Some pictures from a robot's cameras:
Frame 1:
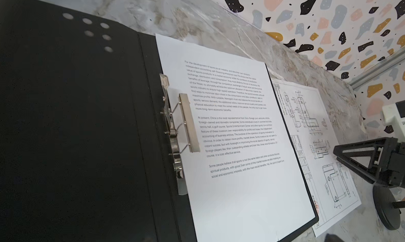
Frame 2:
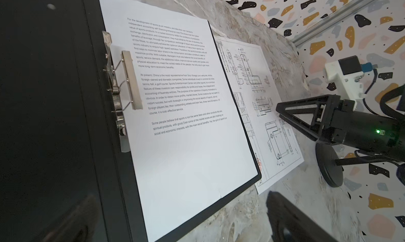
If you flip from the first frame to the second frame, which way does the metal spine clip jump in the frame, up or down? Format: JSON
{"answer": "up"}
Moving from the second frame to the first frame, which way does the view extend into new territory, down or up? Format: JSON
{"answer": "up"}
